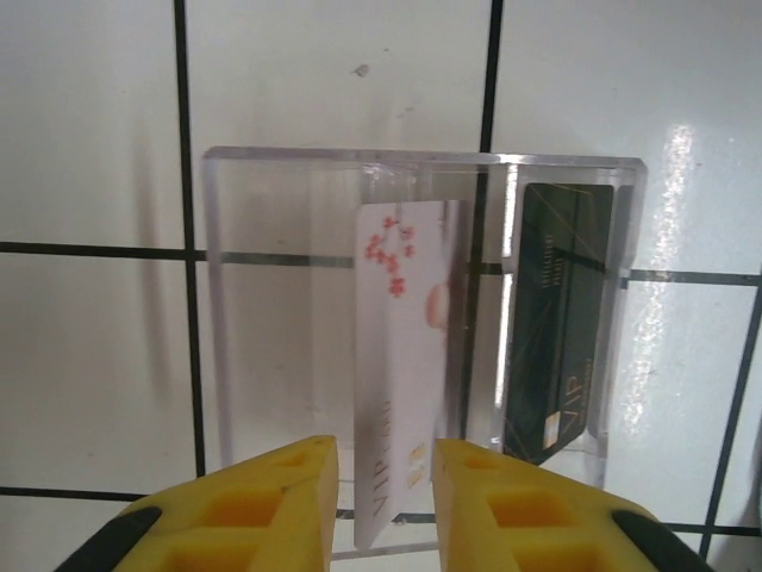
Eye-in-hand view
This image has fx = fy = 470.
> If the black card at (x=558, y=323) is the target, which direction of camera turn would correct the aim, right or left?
right
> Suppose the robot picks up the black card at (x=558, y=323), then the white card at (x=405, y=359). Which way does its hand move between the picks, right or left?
left
